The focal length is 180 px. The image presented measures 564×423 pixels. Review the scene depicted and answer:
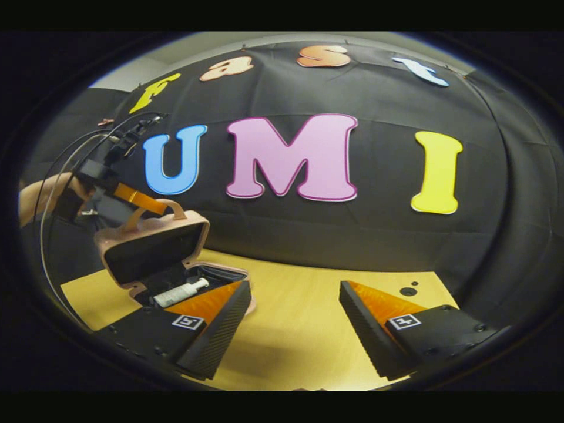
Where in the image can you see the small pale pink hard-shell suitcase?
[153, 249]

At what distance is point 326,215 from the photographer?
1.640 feet

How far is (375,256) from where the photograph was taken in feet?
1.668

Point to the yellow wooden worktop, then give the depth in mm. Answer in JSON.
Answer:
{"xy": [299, 329], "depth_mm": 312}

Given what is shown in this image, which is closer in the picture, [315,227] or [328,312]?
[328,312]

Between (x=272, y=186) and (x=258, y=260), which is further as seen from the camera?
(x=258, y=260)

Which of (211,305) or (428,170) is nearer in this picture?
(211,305)

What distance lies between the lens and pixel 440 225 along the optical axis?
397mm

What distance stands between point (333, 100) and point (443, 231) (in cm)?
59.2

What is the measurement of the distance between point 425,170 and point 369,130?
211 mm

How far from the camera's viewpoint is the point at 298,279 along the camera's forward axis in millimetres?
527

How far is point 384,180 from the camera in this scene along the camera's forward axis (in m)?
0.420

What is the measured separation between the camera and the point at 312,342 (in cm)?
26.5

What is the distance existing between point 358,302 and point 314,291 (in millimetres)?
420

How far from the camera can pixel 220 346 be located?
0.063 metres

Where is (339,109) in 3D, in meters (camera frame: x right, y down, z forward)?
(0.151, -0.327, 0.389)

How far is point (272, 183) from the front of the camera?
50.1cm

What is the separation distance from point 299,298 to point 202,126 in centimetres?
69.1

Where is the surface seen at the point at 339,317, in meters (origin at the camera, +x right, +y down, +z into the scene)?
(0.136, 0.288, 0.337)
